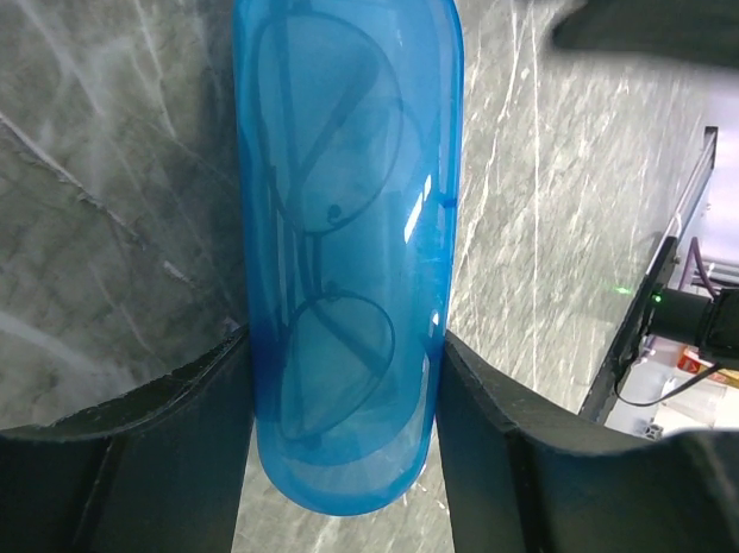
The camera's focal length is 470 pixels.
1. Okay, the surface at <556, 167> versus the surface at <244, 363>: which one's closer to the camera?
The surface at <244, 363>
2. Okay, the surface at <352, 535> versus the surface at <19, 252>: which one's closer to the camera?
The surface at <19, 252>
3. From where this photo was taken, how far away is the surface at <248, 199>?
12.0 cm
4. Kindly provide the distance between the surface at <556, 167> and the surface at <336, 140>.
23.9 cm
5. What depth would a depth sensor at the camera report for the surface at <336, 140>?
11.1 cm
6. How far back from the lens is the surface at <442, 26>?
11.3 cm
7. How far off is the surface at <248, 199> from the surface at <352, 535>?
19.6 cm
